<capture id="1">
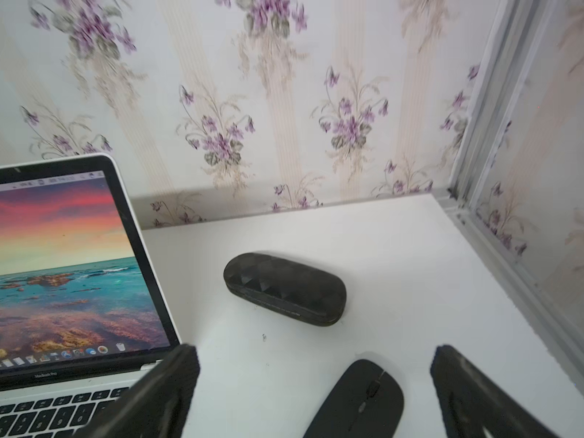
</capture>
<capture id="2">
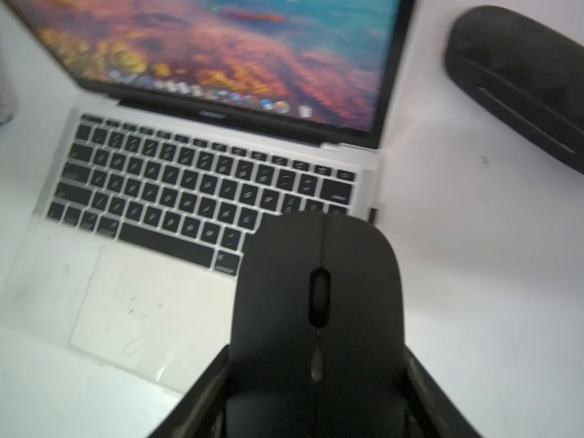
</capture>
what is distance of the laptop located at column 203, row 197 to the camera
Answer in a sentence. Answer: The laptop located at column 203, row 197 lies at roughly 8.8 in from the camera.
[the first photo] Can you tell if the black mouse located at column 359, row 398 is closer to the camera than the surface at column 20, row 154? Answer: yes
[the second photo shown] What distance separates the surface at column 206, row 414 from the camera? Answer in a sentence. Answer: The depth at the surface at column 206, row 414 is 2.8 in.
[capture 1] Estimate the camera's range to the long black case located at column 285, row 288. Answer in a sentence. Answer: The camera sees the long black case located at column 285, row 288 at a depth of 11.2 in.
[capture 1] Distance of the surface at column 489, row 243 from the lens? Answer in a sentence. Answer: The estimated depth of the surface at column 489, row 243 from the camera is 14.7 in.
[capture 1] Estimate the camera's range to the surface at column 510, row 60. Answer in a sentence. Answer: The surface at column 510, row 60 has a depth from the camera of 13.0 in.
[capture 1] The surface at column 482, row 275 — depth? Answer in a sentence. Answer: Relative to the camera, the surface at column 482, row 275 sits at a depth of 11.8 in.
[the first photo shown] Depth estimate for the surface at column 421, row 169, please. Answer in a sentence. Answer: Relative to the camera, the surface at column 421, row 169 sits at a depth of 17.9 in.
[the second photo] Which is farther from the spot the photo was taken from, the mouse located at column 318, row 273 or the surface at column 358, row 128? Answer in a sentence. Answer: Between the mouse located at column 318, row 273 and the surface at column 358, row 128, the one lying at greater depth is the surface at column 358, row 128.
